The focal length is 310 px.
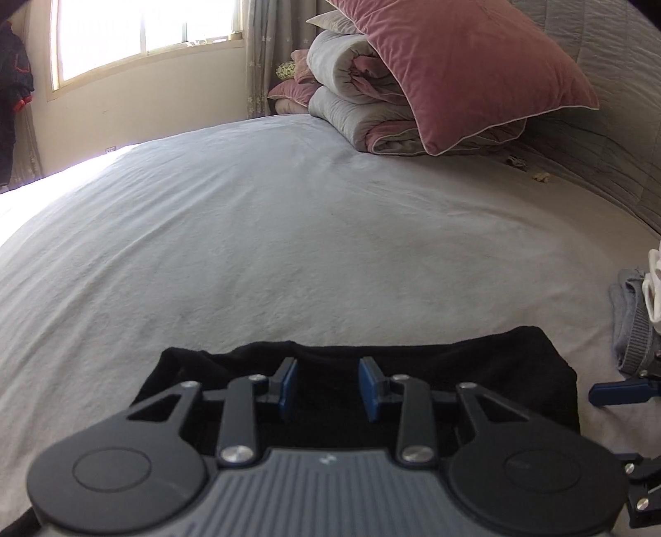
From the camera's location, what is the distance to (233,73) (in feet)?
5.18

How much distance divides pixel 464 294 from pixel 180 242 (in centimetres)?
29.9

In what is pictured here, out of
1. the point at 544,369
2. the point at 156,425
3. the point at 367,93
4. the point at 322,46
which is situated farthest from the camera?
the point at 322,46

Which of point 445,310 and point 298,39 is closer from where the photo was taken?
point 445,310

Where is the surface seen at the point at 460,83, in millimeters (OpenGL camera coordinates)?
(218, 341, -387)

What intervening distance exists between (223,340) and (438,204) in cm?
32.4

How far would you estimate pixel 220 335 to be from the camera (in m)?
0.21

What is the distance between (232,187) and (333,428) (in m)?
0.40

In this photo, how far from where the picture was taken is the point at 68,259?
11.71 inches

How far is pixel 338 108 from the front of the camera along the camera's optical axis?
67.1 cm

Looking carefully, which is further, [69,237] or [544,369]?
[69,237]

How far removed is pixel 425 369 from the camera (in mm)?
181

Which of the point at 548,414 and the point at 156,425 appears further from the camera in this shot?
the point at 548,414

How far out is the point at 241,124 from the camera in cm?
91.1

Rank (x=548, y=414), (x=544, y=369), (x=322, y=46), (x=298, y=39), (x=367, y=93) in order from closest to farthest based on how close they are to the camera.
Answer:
(x=548, y=414), (x=544, y=369), (x=367, y=93), (x=322, y=46), (x=298, y=39)

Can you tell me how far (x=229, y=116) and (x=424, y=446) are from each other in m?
2.16

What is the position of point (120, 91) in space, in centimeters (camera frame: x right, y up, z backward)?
(-135.5, 130.9, -135.1)

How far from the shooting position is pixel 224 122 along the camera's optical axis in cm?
173.8

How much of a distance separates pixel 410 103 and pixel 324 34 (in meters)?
0.60

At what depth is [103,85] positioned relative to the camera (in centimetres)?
127.0

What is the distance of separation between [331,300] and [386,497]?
0.659ft

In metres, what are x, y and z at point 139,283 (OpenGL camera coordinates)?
(-0.183, 0.008, -0.261)

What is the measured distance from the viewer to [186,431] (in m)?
0.07
